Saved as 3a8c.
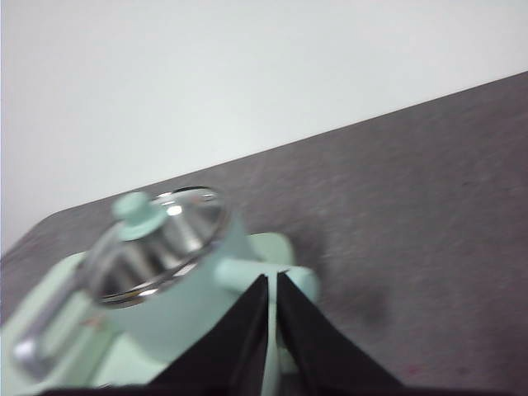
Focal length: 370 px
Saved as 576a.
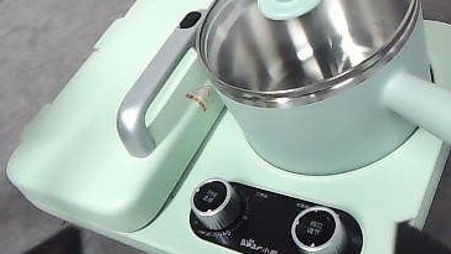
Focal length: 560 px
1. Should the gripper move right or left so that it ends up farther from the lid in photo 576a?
left
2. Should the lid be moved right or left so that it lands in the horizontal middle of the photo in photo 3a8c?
right
